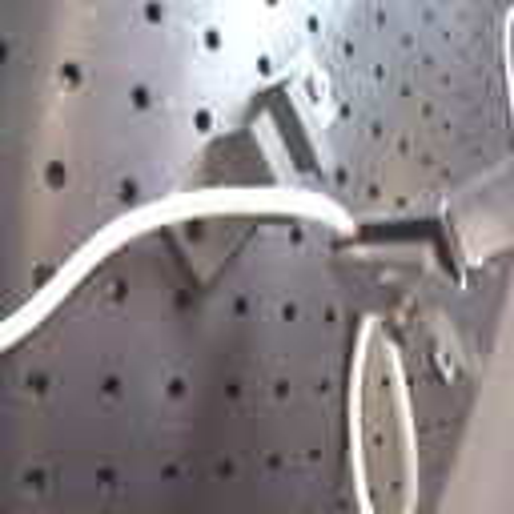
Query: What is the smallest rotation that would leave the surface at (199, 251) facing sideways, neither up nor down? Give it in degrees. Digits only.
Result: 88
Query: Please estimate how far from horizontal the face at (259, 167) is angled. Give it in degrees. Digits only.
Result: 88
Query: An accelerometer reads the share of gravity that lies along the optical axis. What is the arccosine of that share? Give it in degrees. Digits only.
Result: 36
